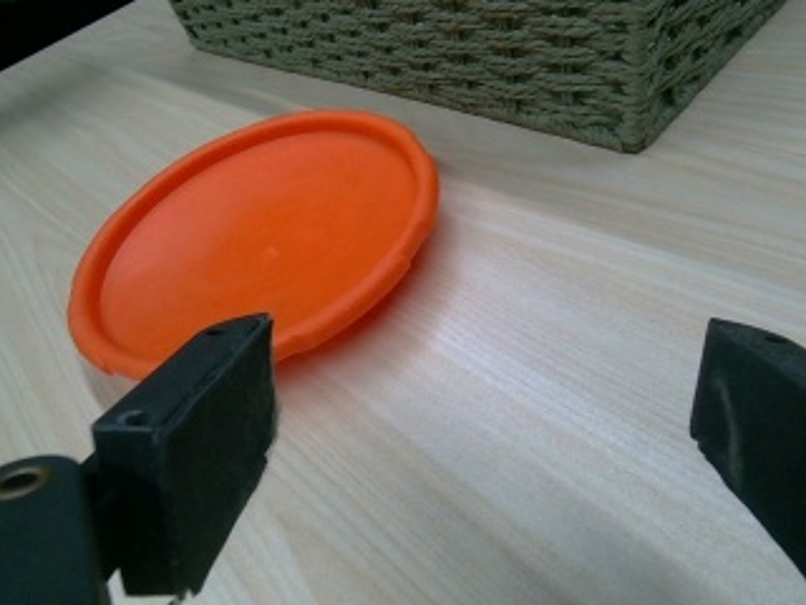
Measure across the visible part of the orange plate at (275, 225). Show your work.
Actual size ≈ 14.4 cm
Edges: (68, 317), (436, 179)
Size in the image = √((436 − 68)² + (317 − 179)²) = 393 px
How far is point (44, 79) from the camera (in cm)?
48.4
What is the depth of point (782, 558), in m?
0.119
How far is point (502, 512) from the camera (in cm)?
14.0
